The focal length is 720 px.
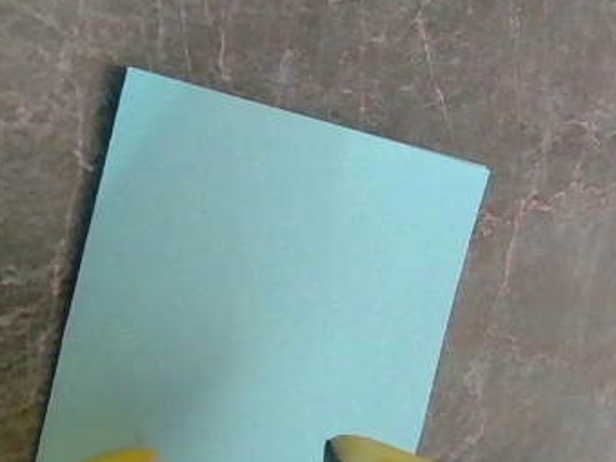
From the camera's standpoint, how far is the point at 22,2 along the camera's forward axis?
0.209 feet

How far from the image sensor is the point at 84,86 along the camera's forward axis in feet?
0.234

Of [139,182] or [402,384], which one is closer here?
[139,182]

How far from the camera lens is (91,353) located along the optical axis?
82 mm

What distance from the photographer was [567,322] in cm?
22.7

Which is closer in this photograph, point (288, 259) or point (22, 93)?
point (22, 93)

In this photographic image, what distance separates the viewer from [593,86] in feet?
0.626

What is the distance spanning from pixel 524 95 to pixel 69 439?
4.68 inches

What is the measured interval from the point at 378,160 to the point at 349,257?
1.7cm

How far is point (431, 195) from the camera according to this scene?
0.135 metres

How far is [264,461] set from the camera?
0.383ft

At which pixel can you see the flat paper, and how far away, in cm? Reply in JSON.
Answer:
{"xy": [264, 282], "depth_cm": 10.4}

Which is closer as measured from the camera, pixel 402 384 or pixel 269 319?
pixel 269 319

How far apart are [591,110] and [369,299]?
0.330 ft

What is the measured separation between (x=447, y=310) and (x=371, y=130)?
0.056 m

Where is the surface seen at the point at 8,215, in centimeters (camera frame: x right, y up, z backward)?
(-3.0, 0.2, -6.8)

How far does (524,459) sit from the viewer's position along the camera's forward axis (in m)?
0.231

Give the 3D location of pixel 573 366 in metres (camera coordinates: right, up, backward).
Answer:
(0.086, -0.044, -0.246)
